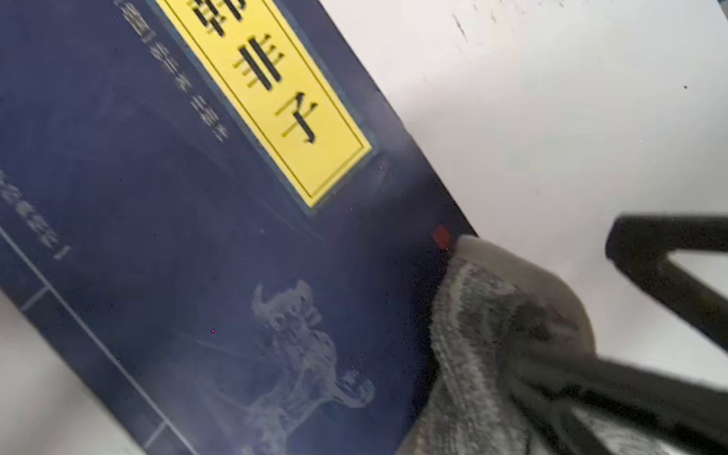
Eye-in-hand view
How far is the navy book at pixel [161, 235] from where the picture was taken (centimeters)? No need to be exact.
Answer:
About 15cm.
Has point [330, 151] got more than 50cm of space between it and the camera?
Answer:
No.
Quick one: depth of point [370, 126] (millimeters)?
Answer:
About 210mm.
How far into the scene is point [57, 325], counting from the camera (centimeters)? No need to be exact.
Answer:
About 13cm.
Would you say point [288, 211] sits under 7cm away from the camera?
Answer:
No.
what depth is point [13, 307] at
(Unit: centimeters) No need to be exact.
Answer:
About 13cm.
